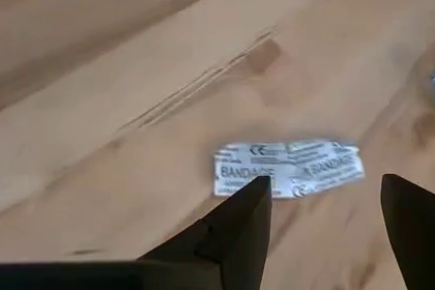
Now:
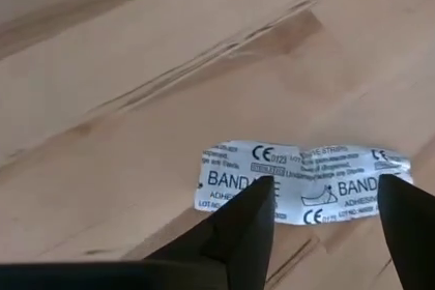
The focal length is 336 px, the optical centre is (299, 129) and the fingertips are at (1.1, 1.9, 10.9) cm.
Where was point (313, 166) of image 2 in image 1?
[294, 155]
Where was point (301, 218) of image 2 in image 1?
[291, 192]
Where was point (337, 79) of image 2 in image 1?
[298, 91]
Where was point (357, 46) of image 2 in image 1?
[310, 65]
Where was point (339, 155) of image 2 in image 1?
[310, 146]
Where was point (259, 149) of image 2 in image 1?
[255, 147]
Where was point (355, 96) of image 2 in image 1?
[312, 103]
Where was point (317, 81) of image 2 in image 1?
[285, 93]
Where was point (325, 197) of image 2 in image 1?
[305, 175]
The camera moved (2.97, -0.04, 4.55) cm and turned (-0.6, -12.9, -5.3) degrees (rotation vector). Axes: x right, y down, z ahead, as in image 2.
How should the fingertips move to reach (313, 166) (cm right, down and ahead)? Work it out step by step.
Match in image 1: (294, 155)
Lens distortion: small
With the camera's turn undone = (294, 155) rotated by (0.6, 12.9, 5.3) degrees = (368, 155)
Shift in x = 368 - 313 = 55 px
Pixels from centre = 368 - 299 = 69 px
Depth = (focal length · move right - pixels from centre · move ahead) / shift = (336 · 2.97 - 69 · 4.55) / 55 = (997.92 - 313.95) / 55 = 683.97 / 55 = 12.4 cm
Right of the camera = (x - centre x) · depth / focal length = (313 - 299) · 12.4 / 336 = 0.5 cm
Down from the camera = (y - centre y) · depth / focal length = (166 - 129) · 12.4 / 336 = 1.4 cm
Offset = (right, down, depth) - fingertips = (0.5, 1.4, 12.4) - (1.1, 1.9, 10.9) = (-0.6, -0.5, 1.5) cm
If I closed now, would that point be between the fingertips? no
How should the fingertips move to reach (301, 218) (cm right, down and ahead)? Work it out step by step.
Match in image 1: (291, 192)
Lens distortion: small
With the camera's turn undone = (291, 192) rotated by (0.6, 12.9, 5.3) degrees = (362, 192)
Shift in x = 362 - 301 = 61 px
Pixels from centre = 362 - 299 = 63 px
Depth = (focal length · move right - pixels from centre · move ahead) / shift = (336 · 2.97 - 63 · 4.55) / 61 = (997.92 - 286.65) / 61 = 711.27 / 61 = 11.7 cm
Right of the camera = (x - centre x) · depth / focal length = (301 - 299) · 11.7 / 336 = 0.1 cm
Down from the camera = (y - centre y) · depth / focal length = (218 - 129) · 11.7 / 336 = 3.1 cm
Offset = (right, down, depth) - fingertips = (0.1, 3.1, 11.7) - (1.1, 1.9, 10.9) = (-1.0, 1.2, 0.8) cm
If I closed now, would that point be between the fingertips? maybe
